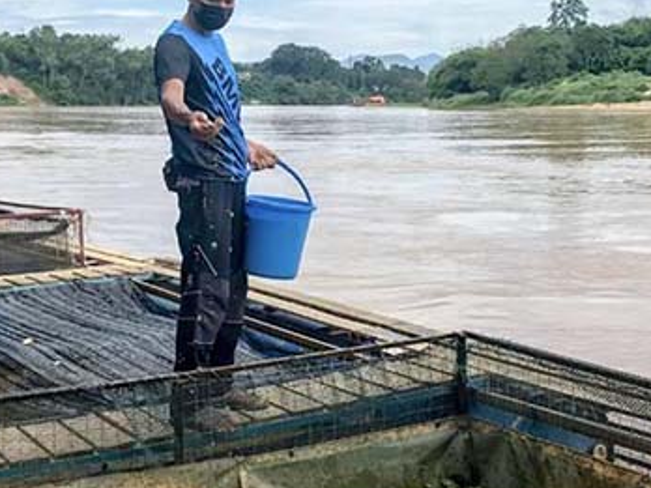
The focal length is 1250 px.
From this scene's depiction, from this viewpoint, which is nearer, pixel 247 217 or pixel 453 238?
pixel 247 217

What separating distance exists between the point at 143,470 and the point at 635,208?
1430 cm

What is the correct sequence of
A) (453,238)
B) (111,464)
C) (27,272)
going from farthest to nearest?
(453,238) → (27,272) → (111,464)

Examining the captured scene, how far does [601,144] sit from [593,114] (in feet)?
106

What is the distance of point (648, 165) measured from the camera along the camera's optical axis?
26567 mm

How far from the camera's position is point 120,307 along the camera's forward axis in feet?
23.9

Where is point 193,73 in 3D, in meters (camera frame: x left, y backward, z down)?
(0.47, -4.51, -0.61)

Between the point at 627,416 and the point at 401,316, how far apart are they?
17.0 ft

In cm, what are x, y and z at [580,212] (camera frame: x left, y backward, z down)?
(-358, -1734, -45)

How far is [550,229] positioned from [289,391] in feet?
35.9

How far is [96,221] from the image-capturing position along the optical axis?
1732cm

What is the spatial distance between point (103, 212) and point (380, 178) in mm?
7995

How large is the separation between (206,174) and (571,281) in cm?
734

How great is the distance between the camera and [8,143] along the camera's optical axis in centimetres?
4390

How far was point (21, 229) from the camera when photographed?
9010 mm

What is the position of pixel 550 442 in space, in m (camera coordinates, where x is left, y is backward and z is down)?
(-0.85, -4.68, 0.75)

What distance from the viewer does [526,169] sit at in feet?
87.1

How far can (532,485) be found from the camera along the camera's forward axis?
15.5ft

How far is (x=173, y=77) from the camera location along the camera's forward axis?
14.5 feet

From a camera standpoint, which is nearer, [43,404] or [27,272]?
[43,404]

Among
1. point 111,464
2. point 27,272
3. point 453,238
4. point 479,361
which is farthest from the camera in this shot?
point 453,238

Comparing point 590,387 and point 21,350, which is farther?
point 21,350

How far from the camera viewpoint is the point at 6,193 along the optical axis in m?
22.1
